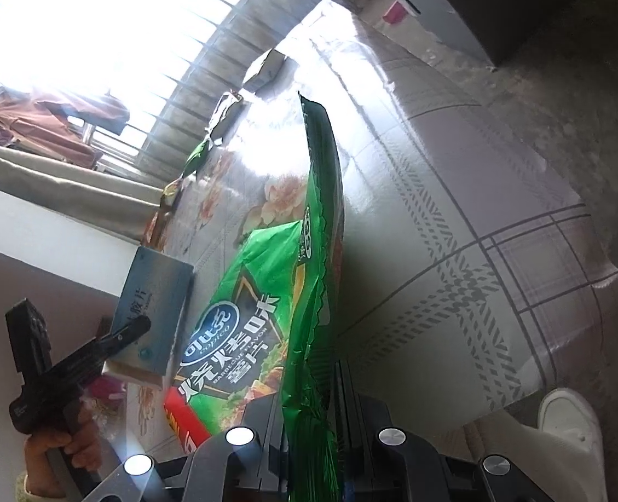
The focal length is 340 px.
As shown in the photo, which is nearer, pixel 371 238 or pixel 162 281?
pixel 371 238

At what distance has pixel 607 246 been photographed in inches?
15.96

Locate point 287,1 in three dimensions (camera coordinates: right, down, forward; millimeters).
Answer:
(-140, -1509, 1620)

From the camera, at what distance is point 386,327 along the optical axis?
0.139 meters

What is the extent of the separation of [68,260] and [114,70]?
1407 millimetres

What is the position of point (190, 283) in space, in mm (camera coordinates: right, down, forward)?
(-140, 36, 379)

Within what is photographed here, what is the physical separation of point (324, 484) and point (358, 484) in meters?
0.021

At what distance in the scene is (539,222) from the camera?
0.112 m

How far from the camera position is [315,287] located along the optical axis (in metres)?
0.095

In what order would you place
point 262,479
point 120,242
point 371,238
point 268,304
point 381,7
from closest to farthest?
1. point 262,479
2. point 371,238
3. point 268,304
4. point 120,242
5. point 381,7

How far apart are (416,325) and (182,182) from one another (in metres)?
0.634

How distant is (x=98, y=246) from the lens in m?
1.213

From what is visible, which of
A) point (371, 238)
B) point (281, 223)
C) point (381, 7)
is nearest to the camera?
point (371, 238)

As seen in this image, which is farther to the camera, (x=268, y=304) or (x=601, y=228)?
(x=601, y=228)

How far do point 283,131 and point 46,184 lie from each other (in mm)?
1383

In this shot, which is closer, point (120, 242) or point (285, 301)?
point (285, 301)

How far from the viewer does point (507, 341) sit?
9.6 cm

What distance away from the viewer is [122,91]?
1.827 metres

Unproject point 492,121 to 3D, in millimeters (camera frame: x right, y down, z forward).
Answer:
(102, -76, 160)

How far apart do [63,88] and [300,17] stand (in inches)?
59.56

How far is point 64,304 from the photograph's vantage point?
1.069 m

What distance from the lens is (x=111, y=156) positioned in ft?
6.709

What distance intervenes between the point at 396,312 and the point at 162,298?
291mm
